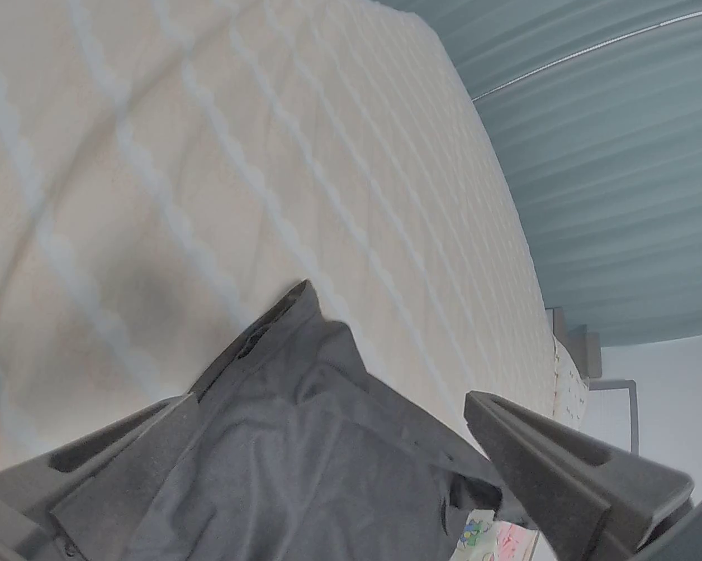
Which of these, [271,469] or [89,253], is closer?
[89,253]

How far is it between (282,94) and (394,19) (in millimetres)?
567

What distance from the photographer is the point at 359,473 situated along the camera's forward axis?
0.836 feet

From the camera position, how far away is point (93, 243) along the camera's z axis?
0.130 m

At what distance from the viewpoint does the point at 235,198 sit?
0.670 ft

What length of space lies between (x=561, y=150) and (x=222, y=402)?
1.563 metres

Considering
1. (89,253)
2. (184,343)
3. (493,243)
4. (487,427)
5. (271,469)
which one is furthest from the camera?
(493,243)

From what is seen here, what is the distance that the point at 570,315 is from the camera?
1612 mm

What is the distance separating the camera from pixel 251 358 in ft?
0.621

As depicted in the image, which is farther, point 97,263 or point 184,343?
point 184,343

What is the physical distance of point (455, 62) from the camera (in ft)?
3.525

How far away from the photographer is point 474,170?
69.6cm

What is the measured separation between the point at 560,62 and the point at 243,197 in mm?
1447

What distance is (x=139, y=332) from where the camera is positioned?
0.479ft

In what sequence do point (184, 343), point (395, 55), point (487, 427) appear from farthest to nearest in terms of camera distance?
point (395, 55), point (184, 343), point (487, 427)

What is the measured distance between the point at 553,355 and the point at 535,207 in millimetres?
744

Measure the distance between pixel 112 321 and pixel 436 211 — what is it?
1.478 ft

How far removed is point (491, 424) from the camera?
0.261 ft

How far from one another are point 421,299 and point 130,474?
1.194ft

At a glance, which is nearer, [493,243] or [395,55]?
[395,55]

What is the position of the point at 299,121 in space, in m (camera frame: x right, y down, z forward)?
(-0.050, -0.161, 0.265)

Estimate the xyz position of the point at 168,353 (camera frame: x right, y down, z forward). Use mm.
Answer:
(-112, 47, 157)

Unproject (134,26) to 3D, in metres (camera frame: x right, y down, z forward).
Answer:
(-0.168, -0.199, 0.139)
